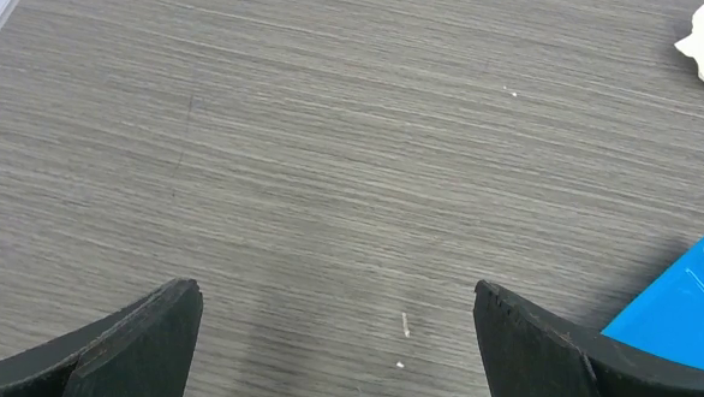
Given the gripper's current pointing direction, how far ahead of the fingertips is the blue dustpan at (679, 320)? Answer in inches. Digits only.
1.0

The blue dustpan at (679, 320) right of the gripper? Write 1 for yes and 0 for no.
1

